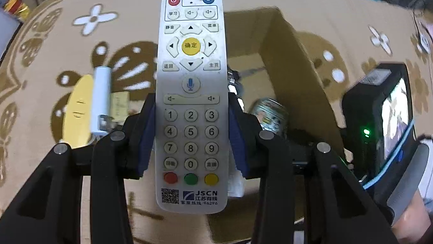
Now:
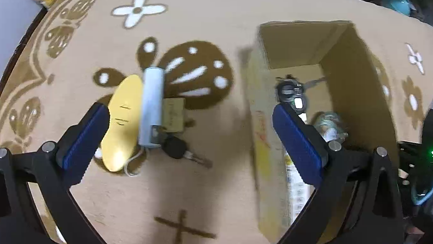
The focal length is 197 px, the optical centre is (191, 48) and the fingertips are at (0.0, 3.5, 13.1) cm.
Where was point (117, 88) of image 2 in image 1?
[75, 87]
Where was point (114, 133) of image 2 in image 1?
[72, 124]
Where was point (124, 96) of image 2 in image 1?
[80, 93]
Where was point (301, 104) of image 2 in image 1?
[235, 91]
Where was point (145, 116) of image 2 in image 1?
[95, 108]
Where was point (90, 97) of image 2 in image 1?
[54, 96]
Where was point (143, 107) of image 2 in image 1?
[93, 101]
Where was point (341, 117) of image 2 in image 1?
[280, 103]
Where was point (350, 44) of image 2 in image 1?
[280, 30]
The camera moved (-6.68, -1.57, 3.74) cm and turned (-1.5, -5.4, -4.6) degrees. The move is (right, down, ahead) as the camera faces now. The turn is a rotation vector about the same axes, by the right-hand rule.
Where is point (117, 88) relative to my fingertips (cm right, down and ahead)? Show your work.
In image 1: (75, 87)
Lens distortion: too large to triangulate
Estimated depth ≈ 27.6 cm
Right of the camera ≈ -11.0 cm
Down from the camera ≈ 6.0 cm
Offset = (right, down, depth) - fingertips = (-11.0, 6.0, 27.6) - (0.0, 3.5, 13.1) = (-11.0, 2.5, 14.5) cm
Between the fingers? no
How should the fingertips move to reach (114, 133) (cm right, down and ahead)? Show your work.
In image 1: (72, 124)
Lens distortion: too large to triangulate
Estimated depth ≈ 23.8 cm
Right of the camera ≈ -10.6 cm
Down from the camera ≈ 11.7 cm
Offset = (right, down, depth) - fingertips = (-10.6, 11.7, 23.8) - (0.0, 3.5, 13.1) = (-10.6, 8.2, 10.7) cm
Between the fingers? no
